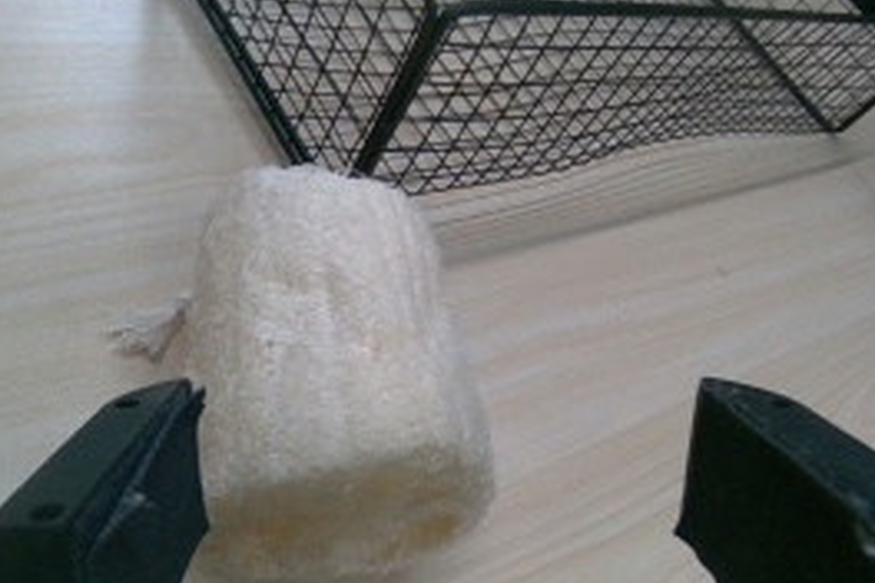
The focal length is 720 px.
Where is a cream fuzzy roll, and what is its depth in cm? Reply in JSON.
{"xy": [343, 435], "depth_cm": 12.3}
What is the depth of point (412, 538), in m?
0.155
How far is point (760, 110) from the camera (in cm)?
39.9
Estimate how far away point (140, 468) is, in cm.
7.9
